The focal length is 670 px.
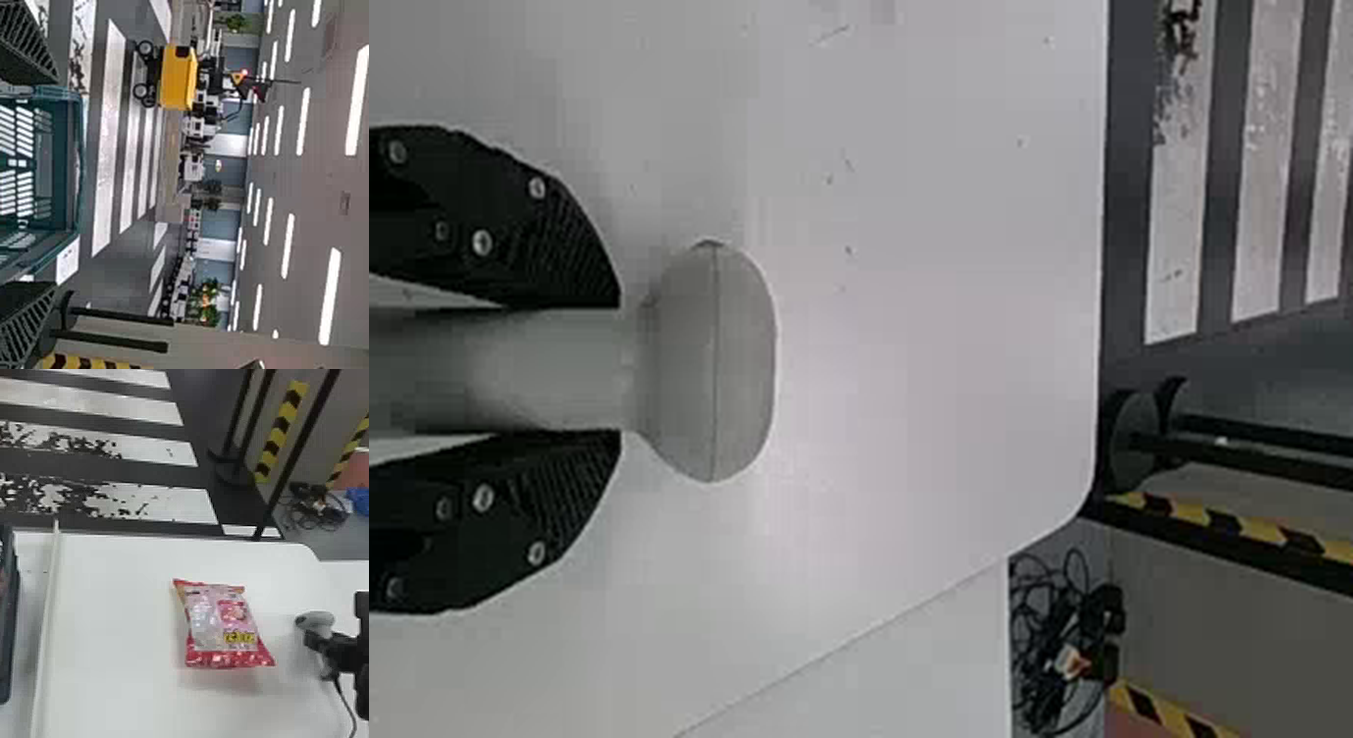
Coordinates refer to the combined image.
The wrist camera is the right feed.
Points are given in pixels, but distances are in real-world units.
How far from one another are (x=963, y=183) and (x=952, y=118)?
0.031 metres

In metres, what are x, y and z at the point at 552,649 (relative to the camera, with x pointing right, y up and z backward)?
(-0.102, -0.093, -0.216)

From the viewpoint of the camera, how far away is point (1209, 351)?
2.566m

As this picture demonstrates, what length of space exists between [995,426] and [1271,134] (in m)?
2.984

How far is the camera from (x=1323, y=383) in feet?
12.126

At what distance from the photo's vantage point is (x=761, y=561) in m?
0.271

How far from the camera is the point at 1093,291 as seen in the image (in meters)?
0.429

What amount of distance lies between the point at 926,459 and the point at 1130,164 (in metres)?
1.924

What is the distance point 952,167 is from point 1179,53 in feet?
7.251

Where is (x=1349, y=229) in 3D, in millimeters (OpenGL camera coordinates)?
(2581, 744, -3634)

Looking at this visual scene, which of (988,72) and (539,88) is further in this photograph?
(988,72)

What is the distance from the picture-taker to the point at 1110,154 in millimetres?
1906

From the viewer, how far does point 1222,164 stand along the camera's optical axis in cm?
243.0

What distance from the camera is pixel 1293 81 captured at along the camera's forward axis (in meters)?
2.828

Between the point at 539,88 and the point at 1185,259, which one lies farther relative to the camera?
the point at 1185,259

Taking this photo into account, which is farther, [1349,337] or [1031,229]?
[1349,337]

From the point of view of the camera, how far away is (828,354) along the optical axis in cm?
28.3

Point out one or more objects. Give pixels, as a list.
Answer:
- scanner (717, 361)
